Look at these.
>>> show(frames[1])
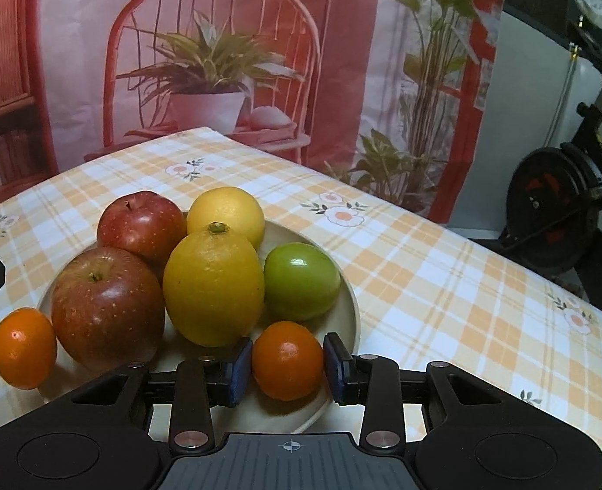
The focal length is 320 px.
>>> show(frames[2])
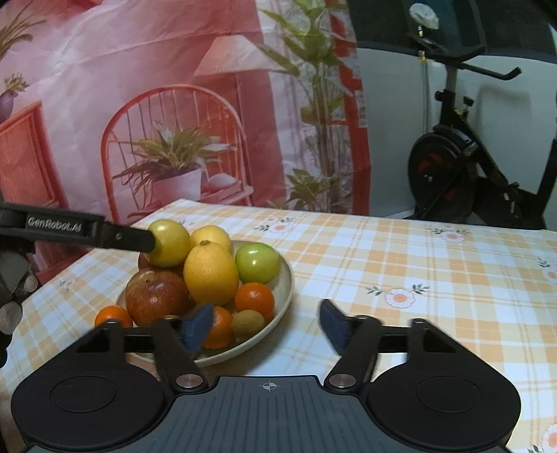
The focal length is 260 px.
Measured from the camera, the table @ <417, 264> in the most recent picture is 268 millimeters away.
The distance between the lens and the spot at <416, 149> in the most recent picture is 1147 millimeters.
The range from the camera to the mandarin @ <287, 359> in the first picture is 128 millimeters.
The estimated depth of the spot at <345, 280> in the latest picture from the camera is 272 millimeters.
